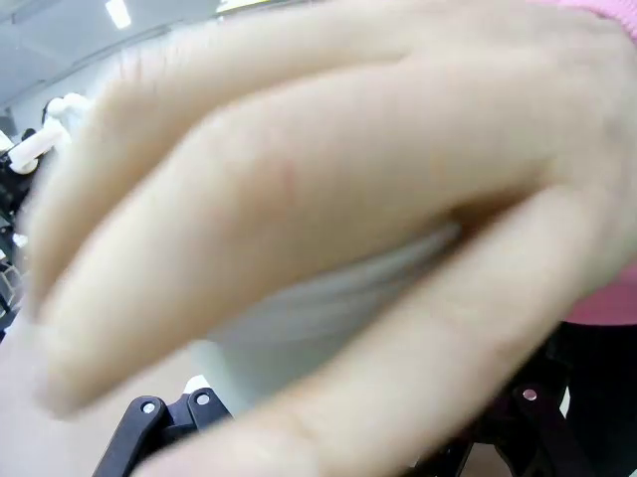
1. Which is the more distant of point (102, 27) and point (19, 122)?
The farther one is point (19, 122).
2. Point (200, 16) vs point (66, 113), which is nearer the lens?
Point (66, 113) is nearer the lens.
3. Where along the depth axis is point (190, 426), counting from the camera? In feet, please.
It's 0.3 ft away.
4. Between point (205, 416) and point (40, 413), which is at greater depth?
The farther one is point (40, 413).
